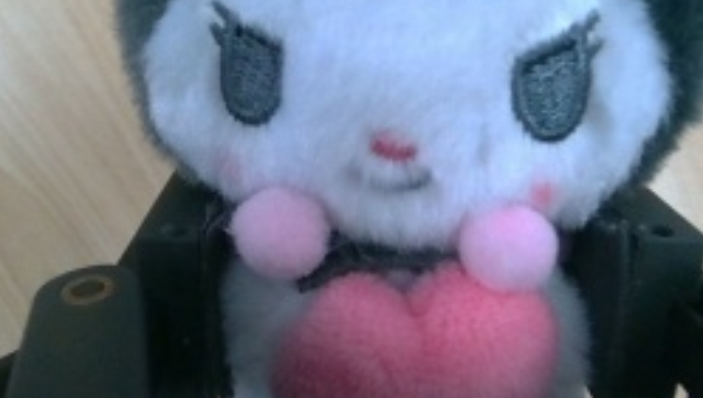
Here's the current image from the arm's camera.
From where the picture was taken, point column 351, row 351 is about 71 mm away.
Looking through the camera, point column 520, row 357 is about 71 mm away.
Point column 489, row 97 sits 67 mm from the camera.
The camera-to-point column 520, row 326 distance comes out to 72 mm.
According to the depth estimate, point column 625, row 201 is 81 mm from the camera.
